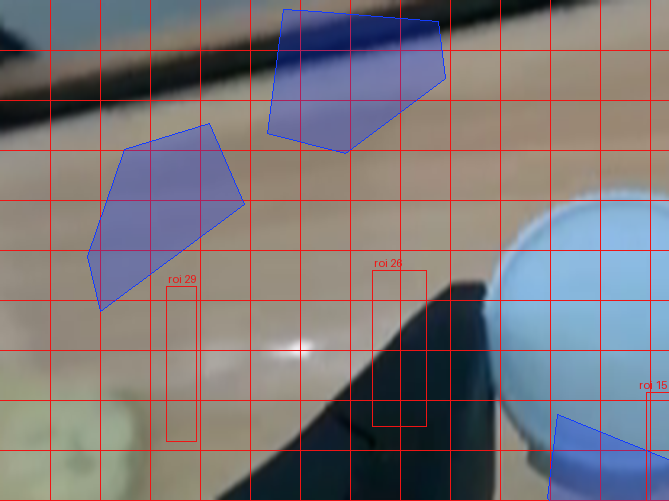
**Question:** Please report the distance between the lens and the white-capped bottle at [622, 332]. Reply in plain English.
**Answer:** The distance from the camera to the white-capped bottle at [622, 332] is 9.2 centimetres.

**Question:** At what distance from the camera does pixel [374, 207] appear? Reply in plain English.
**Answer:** Looking through the camera, pixel [374, 207] is about 18.3 centimetres away.

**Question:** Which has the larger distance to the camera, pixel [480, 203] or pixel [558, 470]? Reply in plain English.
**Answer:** Checking pixel [480, 203] against pixel [558, 470], the farther from the camera turns out to be pixel [480, 203].

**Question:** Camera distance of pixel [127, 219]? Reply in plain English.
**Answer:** Pixel [127, 219] has a depth from the camera of 19.7 centimetres.

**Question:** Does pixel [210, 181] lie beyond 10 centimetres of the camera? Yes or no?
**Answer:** yes

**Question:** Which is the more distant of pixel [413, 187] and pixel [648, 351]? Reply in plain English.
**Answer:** Checking pixel [413, 187] against pixel [648, 351], the farther from the camera turns out to be pixel [413, 187].

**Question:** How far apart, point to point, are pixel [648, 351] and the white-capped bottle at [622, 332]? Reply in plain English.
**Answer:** The straight-line distance between pixel [648, 351] and the white-capped bottle at [622, 332] is 0.3 centimetres.

